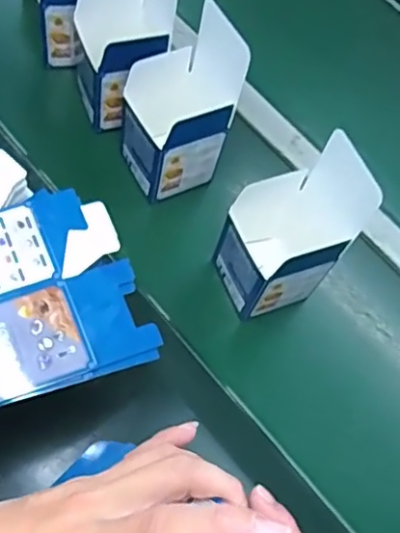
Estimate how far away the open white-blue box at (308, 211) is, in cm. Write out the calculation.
Edges: (221, 282), (377, 182)
True span ≈ 18.1 cm
Span in the image = √((377 - 221)² + (282 - 182)²) = 185 px
Focal length ≈ 600 px
Distance from the camera = focal length · true span / span in the image = 600 · 18.1 / 185 = 58.7 cm
